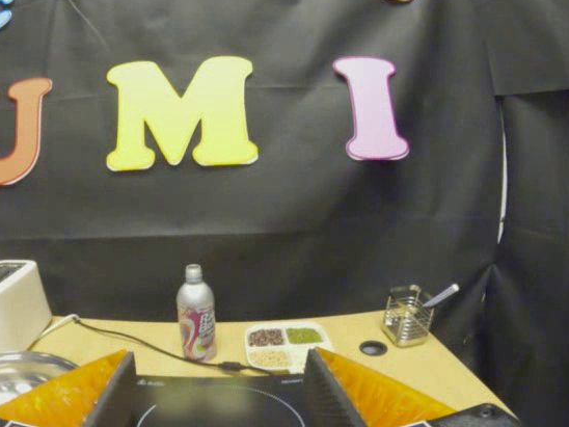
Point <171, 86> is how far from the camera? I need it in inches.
29 in.
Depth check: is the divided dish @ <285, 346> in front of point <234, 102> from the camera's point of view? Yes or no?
Yes.
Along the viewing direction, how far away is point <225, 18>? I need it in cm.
73 cm.
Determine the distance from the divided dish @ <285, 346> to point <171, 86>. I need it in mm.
702 mm.
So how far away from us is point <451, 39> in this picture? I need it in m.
0.81 m.
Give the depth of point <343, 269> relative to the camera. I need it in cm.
85 cm.
